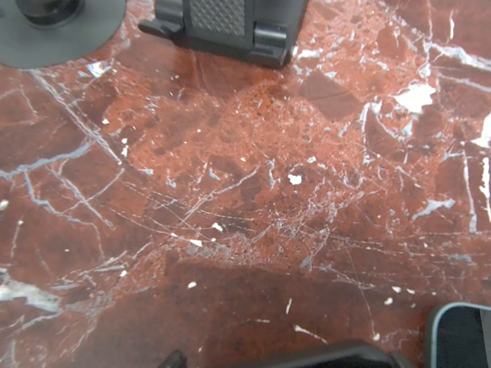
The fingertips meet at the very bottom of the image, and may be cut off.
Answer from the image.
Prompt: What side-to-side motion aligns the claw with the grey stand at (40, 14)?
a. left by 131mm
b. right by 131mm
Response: a

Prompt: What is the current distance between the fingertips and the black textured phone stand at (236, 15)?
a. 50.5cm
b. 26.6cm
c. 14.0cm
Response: c

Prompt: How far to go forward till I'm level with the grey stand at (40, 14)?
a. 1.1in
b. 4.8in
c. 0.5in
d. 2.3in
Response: b

